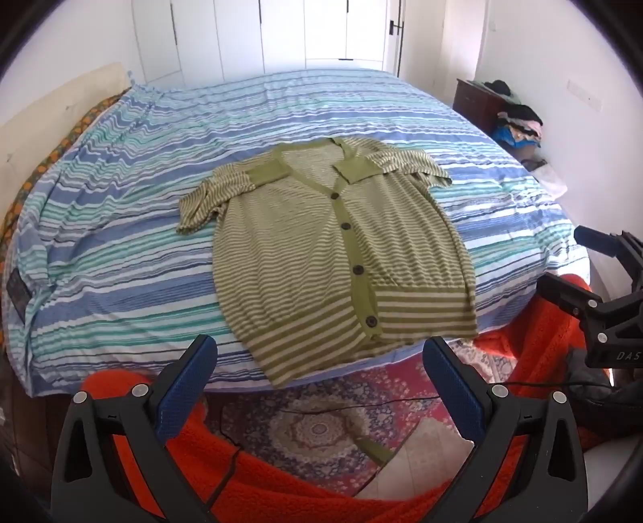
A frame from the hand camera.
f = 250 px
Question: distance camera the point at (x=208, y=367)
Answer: Close to 9.8 cm.

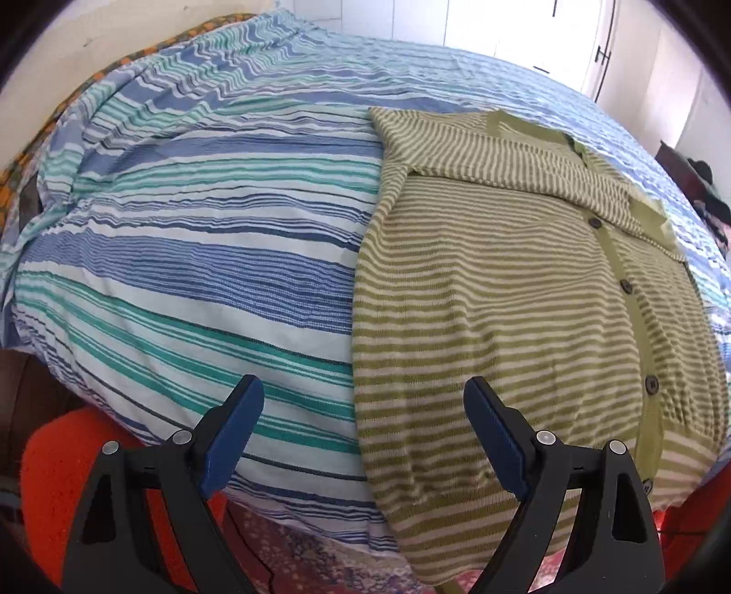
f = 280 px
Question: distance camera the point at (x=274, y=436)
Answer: Close to 11.9 cm.

